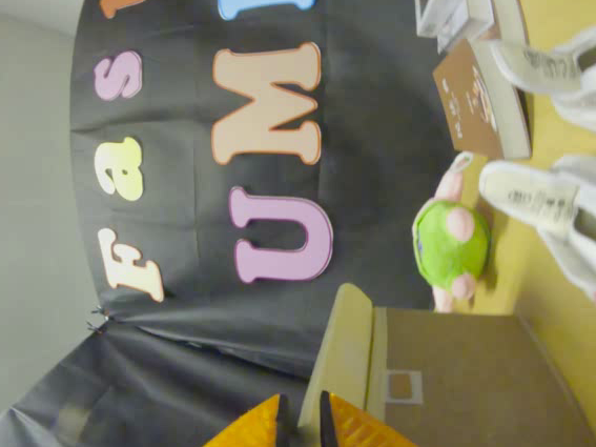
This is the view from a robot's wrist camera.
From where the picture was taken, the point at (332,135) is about 90.2 cm away.
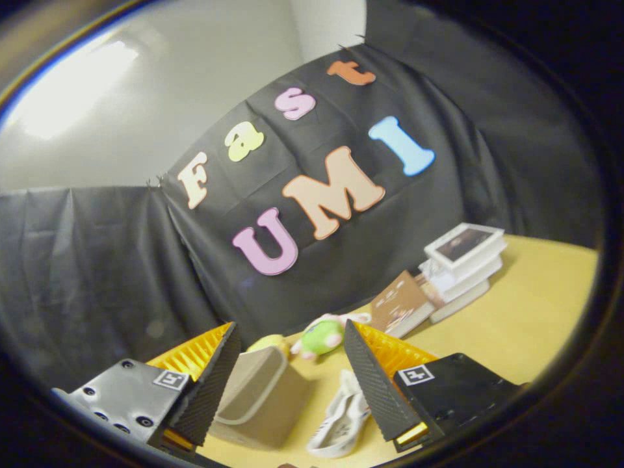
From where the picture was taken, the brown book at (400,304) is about 50.0 cm away.
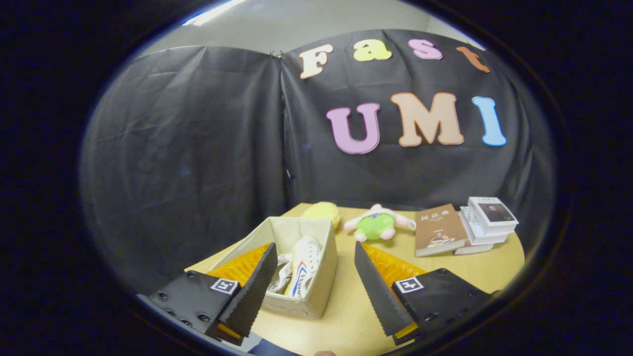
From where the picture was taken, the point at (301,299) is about 17.0 cm away.
